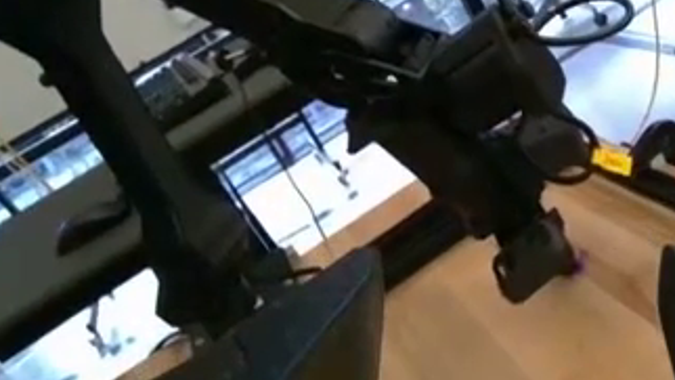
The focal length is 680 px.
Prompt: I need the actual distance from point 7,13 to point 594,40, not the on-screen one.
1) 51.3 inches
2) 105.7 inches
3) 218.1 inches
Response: 2

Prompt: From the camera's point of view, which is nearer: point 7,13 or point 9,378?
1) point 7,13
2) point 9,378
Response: 1

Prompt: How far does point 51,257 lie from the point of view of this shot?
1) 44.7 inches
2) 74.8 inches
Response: 1

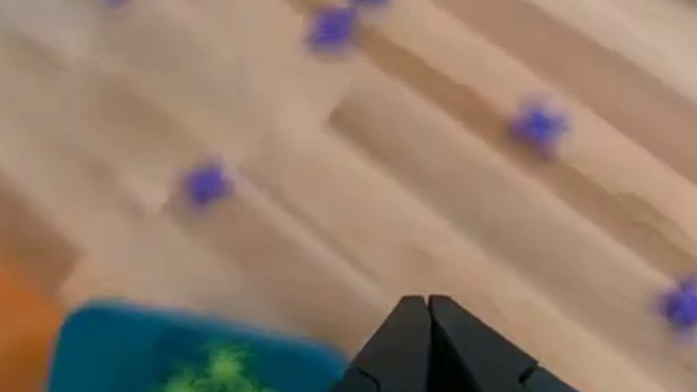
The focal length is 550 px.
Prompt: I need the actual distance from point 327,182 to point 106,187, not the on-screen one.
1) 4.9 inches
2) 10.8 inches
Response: 1

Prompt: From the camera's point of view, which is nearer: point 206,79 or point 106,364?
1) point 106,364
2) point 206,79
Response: 1

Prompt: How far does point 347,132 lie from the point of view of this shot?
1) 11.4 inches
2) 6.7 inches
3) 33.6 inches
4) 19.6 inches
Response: 1

